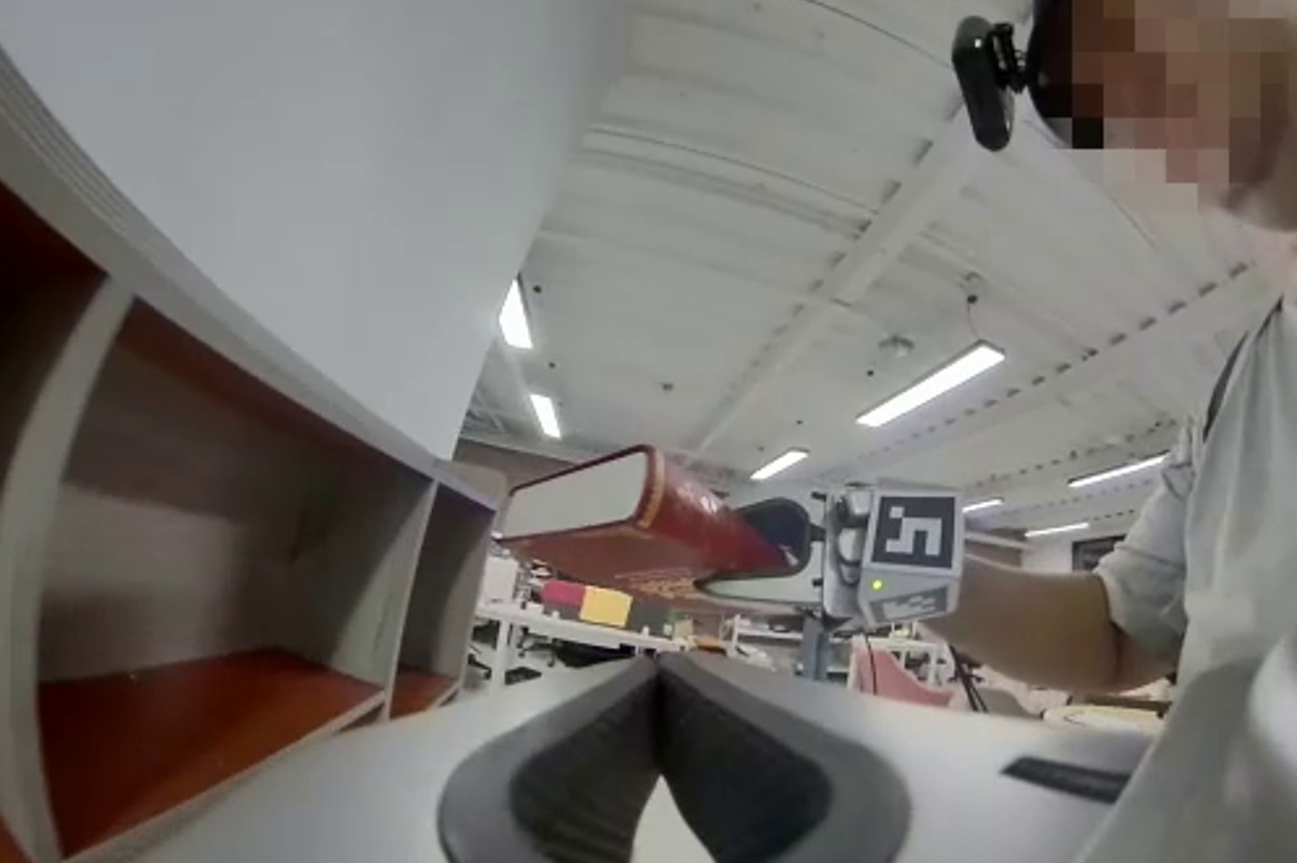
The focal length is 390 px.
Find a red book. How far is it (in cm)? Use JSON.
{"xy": [623, 519], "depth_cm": 22.3}
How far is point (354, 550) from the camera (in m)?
0.335
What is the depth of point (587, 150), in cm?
142.5
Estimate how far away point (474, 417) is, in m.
4.338
